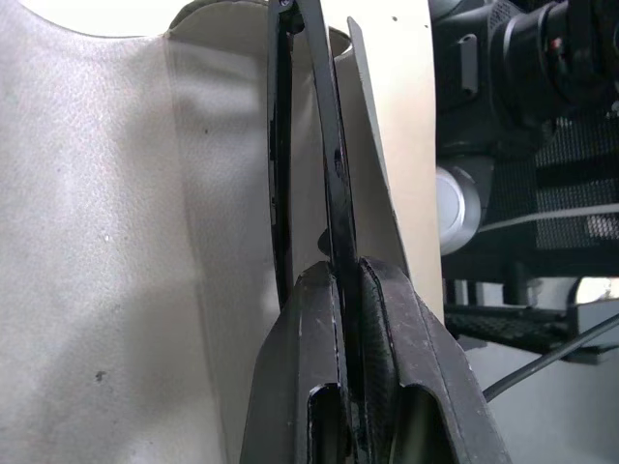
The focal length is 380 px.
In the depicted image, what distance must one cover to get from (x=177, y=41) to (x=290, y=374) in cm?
9.9

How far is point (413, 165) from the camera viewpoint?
6.30 inches

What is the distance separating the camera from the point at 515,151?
333 millimetres

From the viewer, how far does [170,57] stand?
0.356ft

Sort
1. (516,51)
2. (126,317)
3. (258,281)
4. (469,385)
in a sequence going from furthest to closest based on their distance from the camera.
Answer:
(516,51), (258,281), (126,317), (469,385)

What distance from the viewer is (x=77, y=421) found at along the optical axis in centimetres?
8.6

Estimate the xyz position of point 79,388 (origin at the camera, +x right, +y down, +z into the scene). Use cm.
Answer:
(-5.3, 3.5, 8.7)

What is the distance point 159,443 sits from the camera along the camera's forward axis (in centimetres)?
9.5

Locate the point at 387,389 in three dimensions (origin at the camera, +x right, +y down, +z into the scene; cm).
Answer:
(1.3, 2.5, 6.3)

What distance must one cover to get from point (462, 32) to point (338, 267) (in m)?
0.325

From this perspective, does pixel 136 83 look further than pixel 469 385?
Yes

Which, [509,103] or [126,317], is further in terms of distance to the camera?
[509,103]

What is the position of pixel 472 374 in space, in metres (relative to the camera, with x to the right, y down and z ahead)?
(0.027, 0.023, 0.064)

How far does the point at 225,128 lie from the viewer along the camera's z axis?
0.117m

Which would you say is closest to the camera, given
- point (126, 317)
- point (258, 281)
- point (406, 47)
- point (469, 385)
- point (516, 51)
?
point (469, 385)

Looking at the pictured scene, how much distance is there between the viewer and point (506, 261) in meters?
0.471

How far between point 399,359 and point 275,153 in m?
0.063

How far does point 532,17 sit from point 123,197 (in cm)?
33.4

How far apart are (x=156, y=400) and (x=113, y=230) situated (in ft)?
0.146

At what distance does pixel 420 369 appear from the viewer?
62 millimetres

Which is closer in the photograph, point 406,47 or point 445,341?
point 445,341

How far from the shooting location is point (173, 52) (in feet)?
0.358

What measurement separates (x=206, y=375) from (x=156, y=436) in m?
0.018
